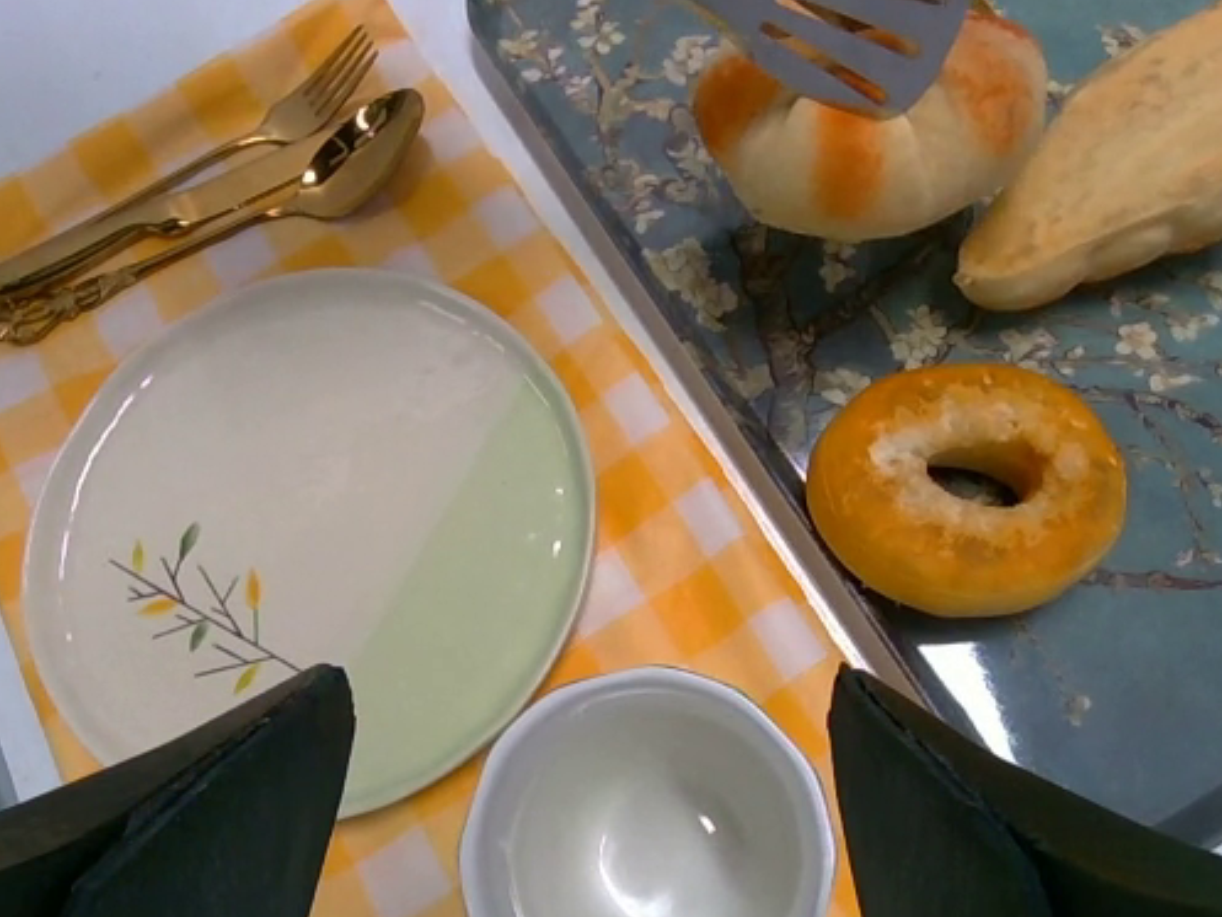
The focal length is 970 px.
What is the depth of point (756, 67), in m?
0.288
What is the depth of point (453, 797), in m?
0.318
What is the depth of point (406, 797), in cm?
31.9
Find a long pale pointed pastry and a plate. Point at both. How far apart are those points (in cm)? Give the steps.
Long pale pointed pastry: at (1174, 153), depth: about 30.8 cm
Plate: at (338, 470), depth: about 35.4 cm
Gap in the image plane: about 30.0 cm
Depth gap = 35.4 - 30.8 = 4.6 cm
Total distance = sqrt(gap in the image plane^2 + depth gap^2) = sqrt(30.0^2 + 4.6^2) = 30.4 cm
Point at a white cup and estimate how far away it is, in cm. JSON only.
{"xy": [647, 854], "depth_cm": 24.3}
